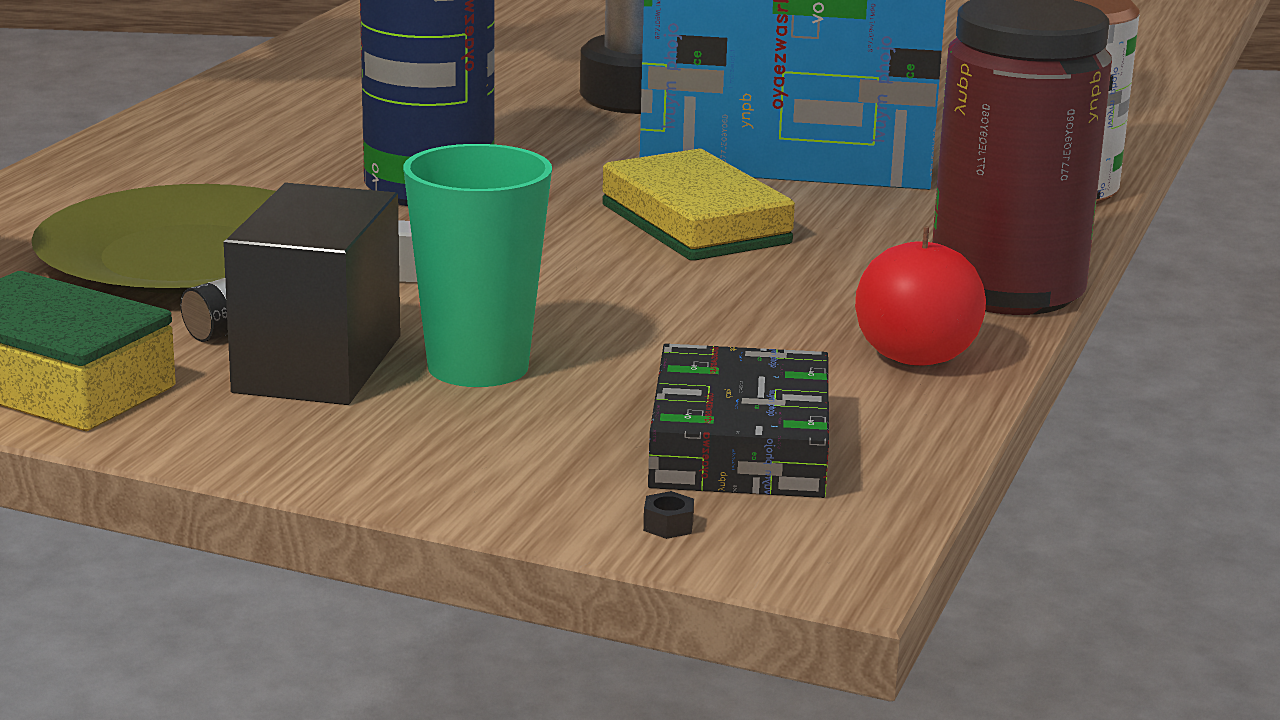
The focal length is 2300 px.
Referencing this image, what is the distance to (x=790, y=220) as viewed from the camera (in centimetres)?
120.9

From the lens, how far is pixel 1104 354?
9.888 feet

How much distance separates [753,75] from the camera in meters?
1.289

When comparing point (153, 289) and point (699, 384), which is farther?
point (153, 289)

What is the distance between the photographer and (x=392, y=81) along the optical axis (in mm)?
1223

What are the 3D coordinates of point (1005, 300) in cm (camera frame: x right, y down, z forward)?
(17.9, -2.9, 112.3)

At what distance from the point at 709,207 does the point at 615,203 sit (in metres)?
0.077

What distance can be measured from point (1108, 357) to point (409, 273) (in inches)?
78.64

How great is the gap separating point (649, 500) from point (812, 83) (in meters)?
0.439

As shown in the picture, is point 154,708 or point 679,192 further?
point 154,708

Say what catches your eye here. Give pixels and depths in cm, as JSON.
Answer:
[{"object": "sponge", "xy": [698, 204], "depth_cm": 119.6}]

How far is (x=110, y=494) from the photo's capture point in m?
0.952

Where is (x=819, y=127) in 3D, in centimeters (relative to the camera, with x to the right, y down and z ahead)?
(10.1, -13.1, 129.6)

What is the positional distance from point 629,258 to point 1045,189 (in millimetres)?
221

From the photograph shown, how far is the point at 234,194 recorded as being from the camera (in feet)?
4.018

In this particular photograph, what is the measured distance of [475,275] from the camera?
100.7cm

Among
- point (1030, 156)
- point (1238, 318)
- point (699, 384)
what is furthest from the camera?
point (1238, 318)

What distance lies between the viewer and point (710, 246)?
1.192m
